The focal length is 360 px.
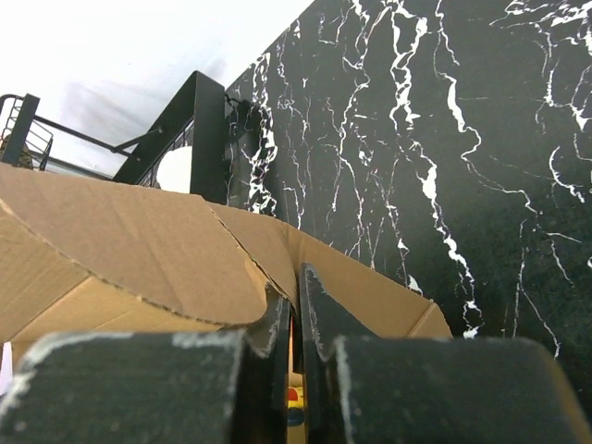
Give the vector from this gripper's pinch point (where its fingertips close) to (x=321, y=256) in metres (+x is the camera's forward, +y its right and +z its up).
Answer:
(0.009, 0.011, 0.006)

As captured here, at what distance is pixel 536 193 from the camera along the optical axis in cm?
22.9

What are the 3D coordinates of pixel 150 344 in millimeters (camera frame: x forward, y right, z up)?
(34, -14, -11)

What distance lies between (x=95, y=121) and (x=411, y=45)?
0.627 metres

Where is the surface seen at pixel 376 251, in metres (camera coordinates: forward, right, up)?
(0.306, 0.065, -0.021)

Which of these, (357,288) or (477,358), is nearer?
(477,358)

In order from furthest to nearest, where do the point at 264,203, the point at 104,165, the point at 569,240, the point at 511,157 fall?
the point at 104,165 > the point at 264,203 > the point at 511,157 > the point at 569,240

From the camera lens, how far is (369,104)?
14.19 inches

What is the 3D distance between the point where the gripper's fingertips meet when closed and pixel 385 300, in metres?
0.056

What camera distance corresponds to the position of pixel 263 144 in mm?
486

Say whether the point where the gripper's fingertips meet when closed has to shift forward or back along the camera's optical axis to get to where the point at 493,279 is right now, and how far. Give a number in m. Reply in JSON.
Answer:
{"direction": "forward", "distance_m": 0.084}

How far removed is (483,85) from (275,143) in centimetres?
25.6

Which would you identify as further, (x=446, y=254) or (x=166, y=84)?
(x=166, y=84)

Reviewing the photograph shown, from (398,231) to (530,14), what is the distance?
18.7 cm

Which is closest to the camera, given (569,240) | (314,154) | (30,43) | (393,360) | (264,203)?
(393,360)

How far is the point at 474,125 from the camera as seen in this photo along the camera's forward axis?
0.894 feet

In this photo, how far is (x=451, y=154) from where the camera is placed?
280 mm

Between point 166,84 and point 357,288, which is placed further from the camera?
point 166,84

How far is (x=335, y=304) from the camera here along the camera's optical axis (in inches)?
3.91

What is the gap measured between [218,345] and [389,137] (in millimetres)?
322

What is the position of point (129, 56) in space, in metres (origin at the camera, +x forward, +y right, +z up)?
(0.582, -0.277, 0.274)

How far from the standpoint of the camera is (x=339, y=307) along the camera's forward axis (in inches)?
3.81

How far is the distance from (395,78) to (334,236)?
16.2 cm

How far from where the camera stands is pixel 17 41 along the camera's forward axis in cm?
54.1

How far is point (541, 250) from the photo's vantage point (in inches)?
8.60

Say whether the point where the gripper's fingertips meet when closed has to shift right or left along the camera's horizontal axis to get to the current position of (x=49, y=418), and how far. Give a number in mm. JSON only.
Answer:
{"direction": "left", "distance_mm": 19}

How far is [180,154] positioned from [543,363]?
0.557 meters
